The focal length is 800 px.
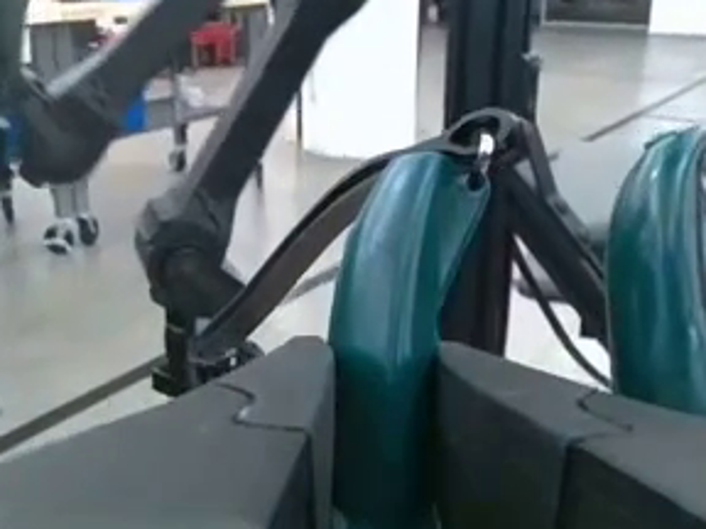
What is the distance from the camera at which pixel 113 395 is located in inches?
97.43

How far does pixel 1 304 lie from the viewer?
3.057 m

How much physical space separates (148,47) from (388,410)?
473 mm

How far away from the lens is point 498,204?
443 mm

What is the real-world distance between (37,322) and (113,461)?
3.107m

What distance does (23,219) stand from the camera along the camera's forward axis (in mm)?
3931

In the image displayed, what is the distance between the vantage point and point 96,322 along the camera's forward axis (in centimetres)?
292.0

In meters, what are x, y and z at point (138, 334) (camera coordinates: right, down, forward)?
(-0.773, 0.250, 2.818)

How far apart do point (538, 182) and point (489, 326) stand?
0.093m

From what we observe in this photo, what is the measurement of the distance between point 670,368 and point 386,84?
178.69 inches

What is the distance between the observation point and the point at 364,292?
97 millimetres

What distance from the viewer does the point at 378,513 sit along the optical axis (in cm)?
9.2

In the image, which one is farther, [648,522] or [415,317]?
[415,317]

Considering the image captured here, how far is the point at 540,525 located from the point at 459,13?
38.2 cm

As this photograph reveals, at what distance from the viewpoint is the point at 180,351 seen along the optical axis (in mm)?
620

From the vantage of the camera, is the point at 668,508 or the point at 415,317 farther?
the point at 415,317

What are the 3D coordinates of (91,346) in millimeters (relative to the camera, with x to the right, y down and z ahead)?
(-919, 288, 2745)

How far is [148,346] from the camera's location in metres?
2.746

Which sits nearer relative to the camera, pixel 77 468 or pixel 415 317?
pixel 77 468

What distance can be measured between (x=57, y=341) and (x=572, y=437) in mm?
2937

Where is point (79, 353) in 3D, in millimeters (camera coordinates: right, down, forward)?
(-944, 308, 2692)
